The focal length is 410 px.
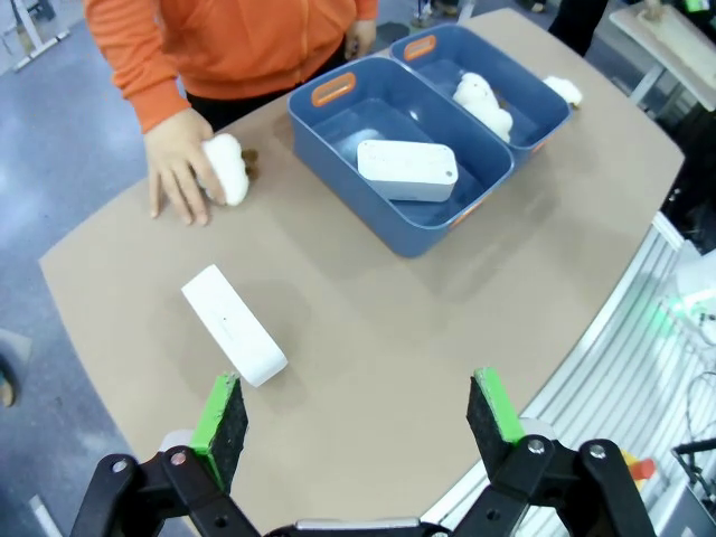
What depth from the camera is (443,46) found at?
66.3 centimetres

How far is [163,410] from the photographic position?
427 mm

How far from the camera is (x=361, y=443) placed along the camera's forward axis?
0.44 meters

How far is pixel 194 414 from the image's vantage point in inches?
16.93

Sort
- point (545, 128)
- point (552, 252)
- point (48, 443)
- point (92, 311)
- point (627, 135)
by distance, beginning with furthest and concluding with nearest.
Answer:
point (48, 443) → point (627, 135) → point (545, 128) → point (552, 252) → point (92, 311)

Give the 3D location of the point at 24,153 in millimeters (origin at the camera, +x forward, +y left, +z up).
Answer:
(1642, 1865, 675)

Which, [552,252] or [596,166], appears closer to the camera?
[552,252]

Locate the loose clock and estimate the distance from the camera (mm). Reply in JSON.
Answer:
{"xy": [233, 323], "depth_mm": 405}

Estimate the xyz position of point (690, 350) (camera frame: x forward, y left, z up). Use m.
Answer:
(0.687, -0.757, -0.173)

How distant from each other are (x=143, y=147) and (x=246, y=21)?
1.47 metres

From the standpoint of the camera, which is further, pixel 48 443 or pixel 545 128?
pixel 48 443

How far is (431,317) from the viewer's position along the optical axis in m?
0.51

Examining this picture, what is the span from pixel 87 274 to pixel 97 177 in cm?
150.2

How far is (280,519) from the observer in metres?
0.39

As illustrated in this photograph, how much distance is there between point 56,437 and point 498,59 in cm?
185.9

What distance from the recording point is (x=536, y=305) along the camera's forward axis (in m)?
0.53

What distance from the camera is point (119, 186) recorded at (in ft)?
5.29

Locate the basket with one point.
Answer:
(335,141)

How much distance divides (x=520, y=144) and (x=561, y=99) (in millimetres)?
111
